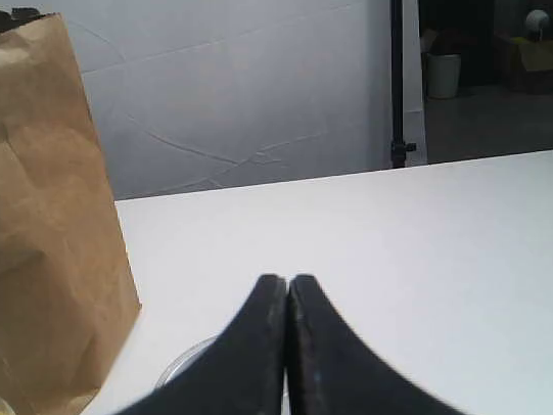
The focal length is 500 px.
Q1. Is the point at <157, 382> nearer than 50 centimeters to the camera or not?
A1. Yes.

Q2. Depth to the point at <263, 285>, please. Answer in a sentence.
A2. The camera is 10.8 centimeters from the point at <263, 285>.

Q3. Let me know the depth of the point at <430, 315>. Tell me briefly.
A3. Looks like 42.0 centimeters.

Q4. Would the point at <361, 362> be farther from the viewpoint than the point at <353, 151>?
A4. No.

